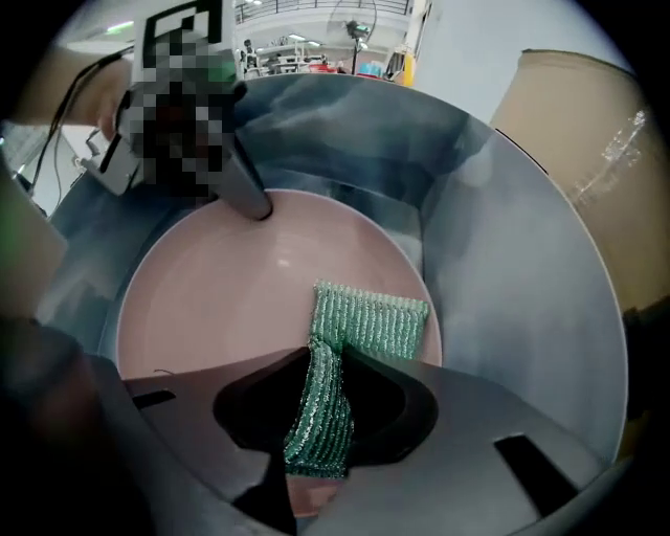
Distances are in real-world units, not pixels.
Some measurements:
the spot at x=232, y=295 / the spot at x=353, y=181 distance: 195 millimeters
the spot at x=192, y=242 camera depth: 119 millimeters
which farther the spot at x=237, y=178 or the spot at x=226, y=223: the spot at x=226, y=223
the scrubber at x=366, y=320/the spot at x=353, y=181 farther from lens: the spot at x=353, y=181
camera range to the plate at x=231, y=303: 124 millimeters
